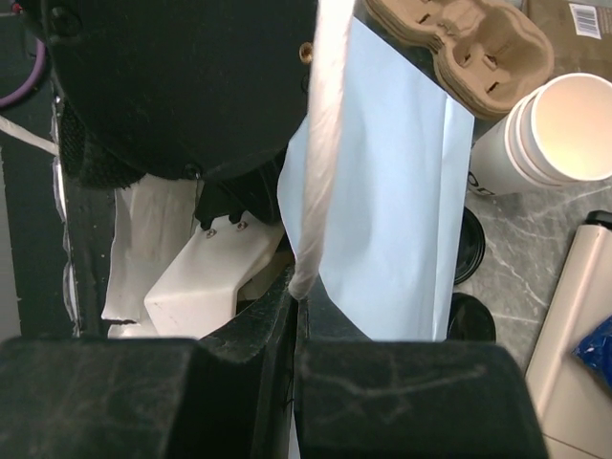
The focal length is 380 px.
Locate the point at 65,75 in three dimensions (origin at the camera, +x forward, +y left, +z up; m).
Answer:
(0.068, 0.046, 0.028)

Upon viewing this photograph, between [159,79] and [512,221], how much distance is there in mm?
442

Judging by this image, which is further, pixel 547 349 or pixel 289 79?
pixel 547 349

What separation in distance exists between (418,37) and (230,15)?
364mm

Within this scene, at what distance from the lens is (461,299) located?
1.281ft

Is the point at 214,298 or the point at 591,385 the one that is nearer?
the point at 214,298

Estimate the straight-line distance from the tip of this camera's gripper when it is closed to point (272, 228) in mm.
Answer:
32

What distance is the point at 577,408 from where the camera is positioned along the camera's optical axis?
0.389m

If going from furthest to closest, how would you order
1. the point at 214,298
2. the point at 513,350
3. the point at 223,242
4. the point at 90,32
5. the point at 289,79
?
1. the point at 513,350
2. the point at 223,242
3. the point at 214,298
4. the point at 289,79
5. the point at 90,32

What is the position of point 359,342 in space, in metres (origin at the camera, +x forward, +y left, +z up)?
(0.034, -0.004, -0.010)

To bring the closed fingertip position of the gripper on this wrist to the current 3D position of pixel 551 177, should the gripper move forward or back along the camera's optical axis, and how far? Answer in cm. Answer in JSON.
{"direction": "forward", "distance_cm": 15.1}

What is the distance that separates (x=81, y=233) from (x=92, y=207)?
2.8cm

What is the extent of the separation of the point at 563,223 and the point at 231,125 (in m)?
0.469

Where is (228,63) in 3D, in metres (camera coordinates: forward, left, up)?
(0.081, 0.018, 0.036)

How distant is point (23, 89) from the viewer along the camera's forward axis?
38.4 centimetres

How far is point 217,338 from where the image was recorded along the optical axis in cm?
7.9

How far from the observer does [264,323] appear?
88 millimetres

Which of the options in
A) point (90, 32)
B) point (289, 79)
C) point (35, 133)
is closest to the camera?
point (90, 32)

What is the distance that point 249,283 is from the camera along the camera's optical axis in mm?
155

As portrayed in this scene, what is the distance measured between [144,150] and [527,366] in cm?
46.7

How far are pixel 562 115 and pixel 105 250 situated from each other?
436mm

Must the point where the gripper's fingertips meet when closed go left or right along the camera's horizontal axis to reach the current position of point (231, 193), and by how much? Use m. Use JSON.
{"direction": "left", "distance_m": 0.031}

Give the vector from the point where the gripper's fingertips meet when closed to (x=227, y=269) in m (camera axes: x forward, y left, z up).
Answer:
(0.008, 0.031, 0.001)

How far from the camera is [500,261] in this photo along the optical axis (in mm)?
426

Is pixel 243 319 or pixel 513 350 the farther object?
pixel 513 350

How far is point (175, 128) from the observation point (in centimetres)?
8.3

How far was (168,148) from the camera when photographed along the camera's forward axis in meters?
0.084
